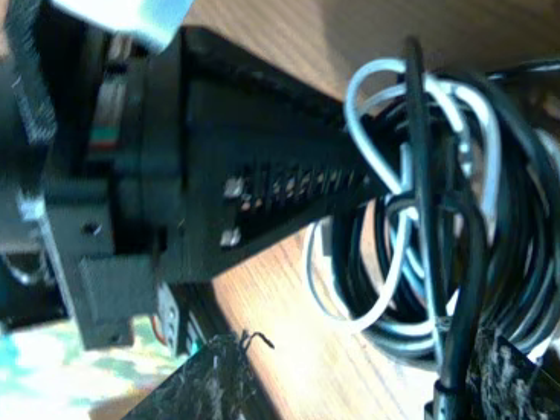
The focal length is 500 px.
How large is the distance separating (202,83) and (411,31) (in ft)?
0.26

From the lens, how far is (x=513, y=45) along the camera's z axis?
136mm

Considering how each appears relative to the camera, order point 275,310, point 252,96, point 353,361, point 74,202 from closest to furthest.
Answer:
point 74,202, point 252,96, point 353,361, point 275,310

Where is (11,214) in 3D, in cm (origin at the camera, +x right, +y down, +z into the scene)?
(-6.9, 0.1, 13.8)

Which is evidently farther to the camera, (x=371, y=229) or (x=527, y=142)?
(x=371, y=229)

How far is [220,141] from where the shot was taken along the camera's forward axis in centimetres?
12.8

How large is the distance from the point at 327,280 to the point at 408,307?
0.10m

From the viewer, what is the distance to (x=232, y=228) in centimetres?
15.2

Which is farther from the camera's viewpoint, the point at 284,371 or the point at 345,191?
the point at 284,371

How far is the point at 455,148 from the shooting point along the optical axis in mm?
128

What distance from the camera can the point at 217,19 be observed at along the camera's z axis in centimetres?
31.4

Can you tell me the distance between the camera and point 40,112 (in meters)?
0.12

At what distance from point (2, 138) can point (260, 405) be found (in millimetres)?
98

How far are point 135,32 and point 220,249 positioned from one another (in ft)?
0.23

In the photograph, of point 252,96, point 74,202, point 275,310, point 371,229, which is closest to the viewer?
point 74,202

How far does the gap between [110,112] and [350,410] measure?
0.19 m

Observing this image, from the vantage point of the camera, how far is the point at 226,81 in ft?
0.49

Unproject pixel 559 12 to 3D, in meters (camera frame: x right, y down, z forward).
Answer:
(0.075, -0.053, 0.122)

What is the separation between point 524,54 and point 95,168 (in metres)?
0.12

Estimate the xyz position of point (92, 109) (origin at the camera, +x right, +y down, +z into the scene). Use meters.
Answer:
(-0.045, -0.025, 0.127)

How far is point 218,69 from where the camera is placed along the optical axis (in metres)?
0.15

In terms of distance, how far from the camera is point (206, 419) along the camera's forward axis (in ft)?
0.23

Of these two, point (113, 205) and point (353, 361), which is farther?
point (353, 361)
